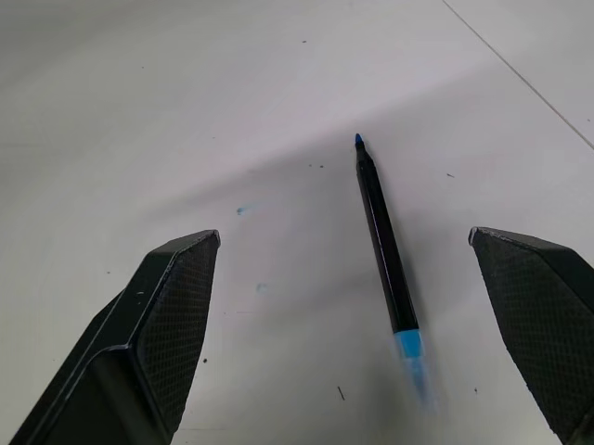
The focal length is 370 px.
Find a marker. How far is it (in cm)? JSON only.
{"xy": [405, 324], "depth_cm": 15.1}
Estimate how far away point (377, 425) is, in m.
0.137
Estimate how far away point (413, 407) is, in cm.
14.0
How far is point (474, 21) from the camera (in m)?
0.251
